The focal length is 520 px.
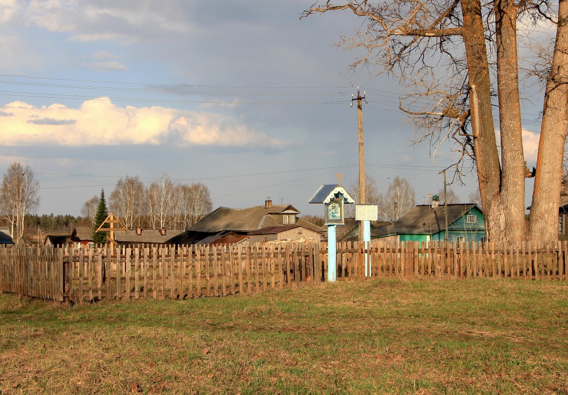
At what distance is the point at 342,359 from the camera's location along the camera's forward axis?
6.88 meters

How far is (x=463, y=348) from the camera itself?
7.44m

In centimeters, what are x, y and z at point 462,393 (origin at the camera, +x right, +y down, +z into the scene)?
(187, 205, 547)

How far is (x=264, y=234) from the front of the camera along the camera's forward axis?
5009 centimetres

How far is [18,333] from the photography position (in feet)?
29.0

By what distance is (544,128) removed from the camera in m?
17.1

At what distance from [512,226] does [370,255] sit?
16.0 ft

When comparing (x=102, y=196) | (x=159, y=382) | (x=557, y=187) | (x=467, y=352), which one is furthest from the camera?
(x=102, y=196)

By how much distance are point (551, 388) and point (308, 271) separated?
11.0 m

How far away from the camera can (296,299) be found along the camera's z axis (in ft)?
43.9

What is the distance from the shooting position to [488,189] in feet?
58.6

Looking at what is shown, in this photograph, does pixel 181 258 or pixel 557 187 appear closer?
pixel 181 258

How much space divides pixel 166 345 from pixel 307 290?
756 centimetres

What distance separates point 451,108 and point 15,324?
49.8ft

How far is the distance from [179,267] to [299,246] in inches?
155

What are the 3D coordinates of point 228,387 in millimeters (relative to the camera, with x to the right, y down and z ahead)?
(-592, 2046, 5637)

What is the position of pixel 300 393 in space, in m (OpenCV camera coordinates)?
(0.18, 2.06, 5.51)

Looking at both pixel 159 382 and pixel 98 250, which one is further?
pixel 98 250

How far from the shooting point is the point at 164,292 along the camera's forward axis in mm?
13969

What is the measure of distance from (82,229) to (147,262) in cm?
6824

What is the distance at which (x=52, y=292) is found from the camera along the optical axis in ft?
42.7

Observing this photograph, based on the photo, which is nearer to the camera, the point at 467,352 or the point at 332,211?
the point at 467,352

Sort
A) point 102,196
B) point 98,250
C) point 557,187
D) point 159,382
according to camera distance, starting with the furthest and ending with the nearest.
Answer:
point 102,196, point 557,187, point 98,250, point 159,382
